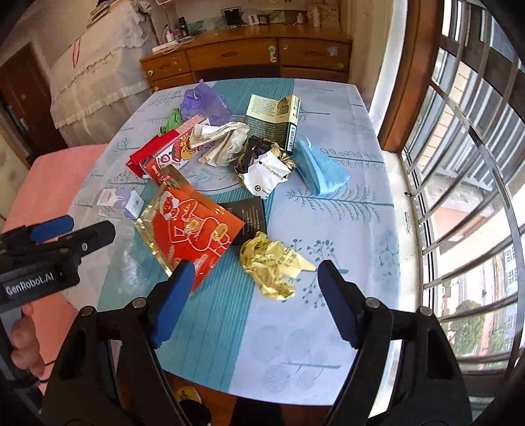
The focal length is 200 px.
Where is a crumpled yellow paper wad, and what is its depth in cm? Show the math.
Position in the image: (273, 264)
Endpoints: (258, 286), (286, 247)
Size in the image = √((286 − 258)² + (286 − 247)²) = 48 px
Real size ≈ 4.8 cm
Distance = focal length × real size ÷ size in the image = 200 × 4.8 ÷ 48 = 20.0 cm
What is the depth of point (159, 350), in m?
0.18
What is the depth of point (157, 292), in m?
0.08
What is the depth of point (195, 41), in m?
0.79
